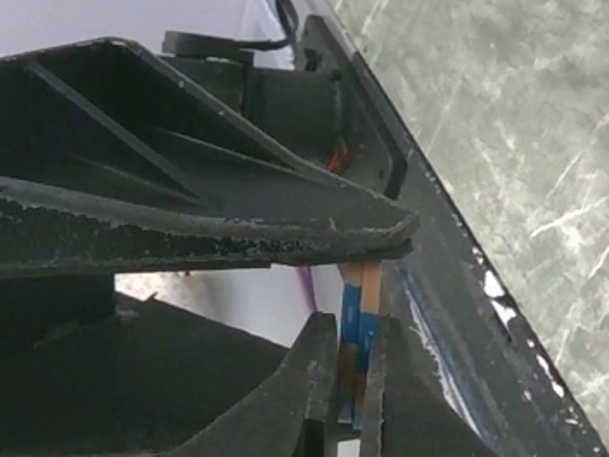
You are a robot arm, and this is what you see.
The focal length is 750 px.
In camera coordinates, pixel column 423, row 108 has a depth of 42.9 centimeters.
The image puts pixel column 96, row 321 at a depth of 18.7 centimeters.
The depth of pixel column 132, row 63 is 16.4 centimeters.
Between pixel column 419, row 262 and pixel column 423, row 108, the distance is 8.9 centimeters.
Pixel column 371, row 409 is at a depth of 9.3 centimeters.
